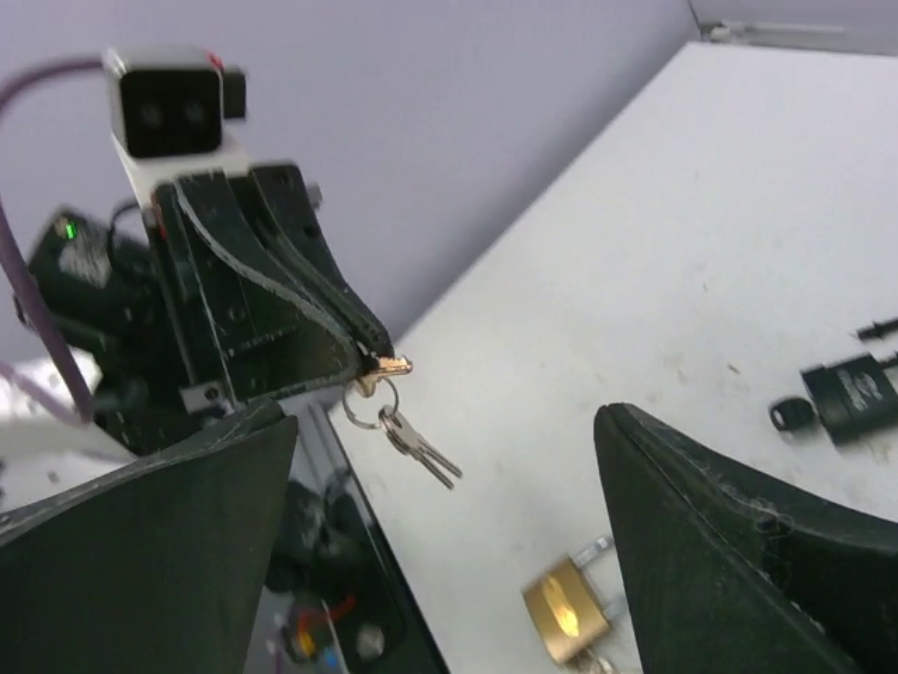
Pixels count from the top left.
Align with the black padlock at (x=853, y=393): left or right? Right
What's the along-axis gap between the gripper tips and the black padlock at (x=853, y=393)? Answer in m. 0.153 meters
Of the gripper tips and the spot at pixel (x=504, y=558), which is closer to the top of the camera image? The gripper tips
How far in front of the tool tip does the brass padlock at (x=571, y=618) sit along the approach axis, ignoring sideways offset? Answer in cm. 4.8 centimeters
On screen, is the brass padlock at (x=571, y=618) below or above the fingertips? Below
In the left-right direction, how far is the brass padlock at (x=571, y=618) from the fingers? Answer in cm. Right: 9.1 centimeters
